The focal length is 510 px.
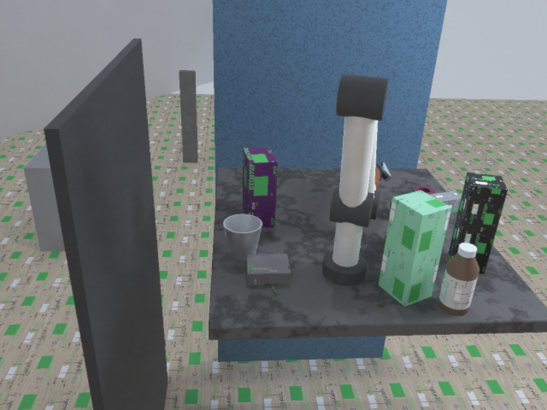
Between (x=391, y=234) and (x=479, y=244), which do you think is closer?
(x=391, y=234)

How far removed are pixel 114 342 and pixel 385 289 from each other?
0.556 m

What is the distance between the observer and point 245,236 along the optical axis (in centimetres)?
103.8

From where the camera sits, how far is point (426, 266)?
94.0 cm

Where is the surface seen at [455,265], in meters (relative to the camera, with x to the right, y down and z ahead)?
(0.326, 0.108, 0.911)

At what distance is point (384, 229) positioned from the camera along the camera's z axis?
1.222 m

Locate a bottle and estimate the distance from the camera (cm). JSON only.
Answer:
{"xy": [459, 281], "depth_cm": 90.9}

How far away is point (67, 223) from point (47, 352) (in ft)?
4.948

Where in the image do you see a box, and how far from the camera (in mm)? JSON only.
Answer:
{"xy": [260, 184], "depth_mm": 1150}

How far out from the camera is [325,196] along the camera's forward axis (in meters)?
1.373

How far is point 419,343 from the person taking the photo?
215.6cm

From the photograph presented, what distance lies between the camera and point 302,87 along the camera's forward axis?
1535 mm

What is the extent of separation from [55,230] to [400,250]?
2160 millimetres

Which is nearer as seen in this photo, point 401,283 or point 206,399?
point 401,283

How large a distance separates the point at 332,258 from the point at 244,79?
2.333 ft

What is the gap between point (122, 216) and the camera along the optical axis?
1108 mm

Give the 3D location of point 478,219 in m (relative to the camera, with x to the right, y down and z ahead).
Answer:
(0.410, 0.030, 1.015)

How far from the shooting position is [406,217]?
0.907m
